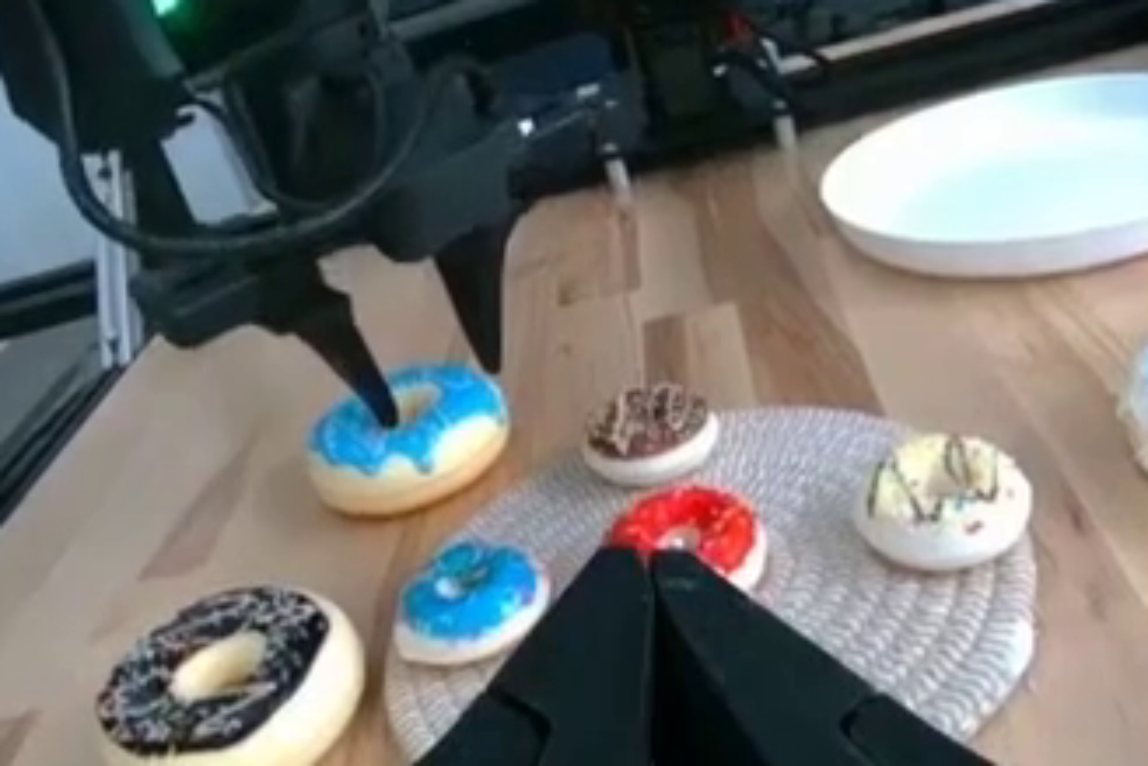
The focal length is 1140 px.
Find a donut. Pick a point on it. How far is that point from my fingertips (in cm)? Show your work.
Where the fingertips would meet: at (659, 594), depth ≈ 10.9 cm
Donut: at (414, 442), depth ≈ 43.7 cm
Forward = object depth − fingertip depth = 43.7 − 10.9 = 32.8 cm
Right of the fingertips ≈ -6.2 cm
Down from the fingertips ≈ -0.2 cm
Total distance = √(forward² + right² + down²) = √(32.8² + (-6.2)² + (-0.2)²) = 33.4 cm
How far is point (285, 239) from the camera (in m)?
0.37
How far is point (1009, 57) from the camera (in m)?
0.70
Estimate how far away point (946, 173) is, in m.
0.57
